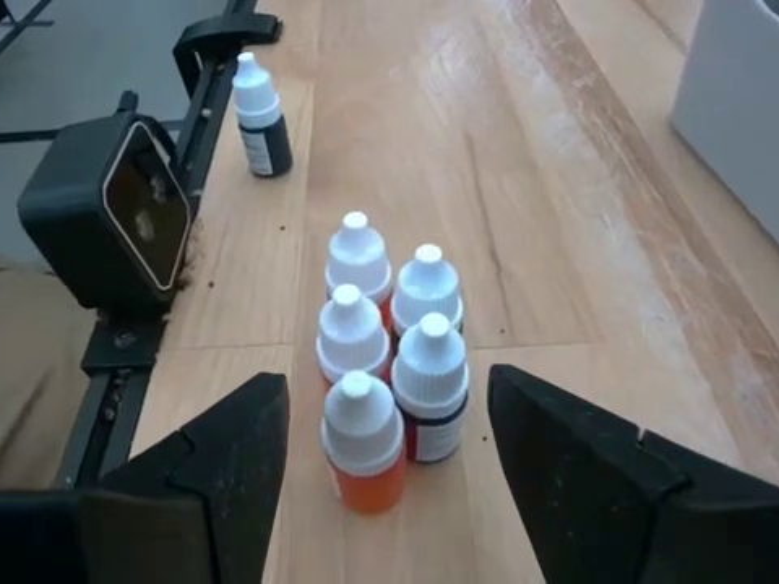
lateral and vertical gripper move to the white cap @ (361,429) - Left 6 mm; down 7 mm.
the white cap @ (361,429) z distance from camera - 105 mm.
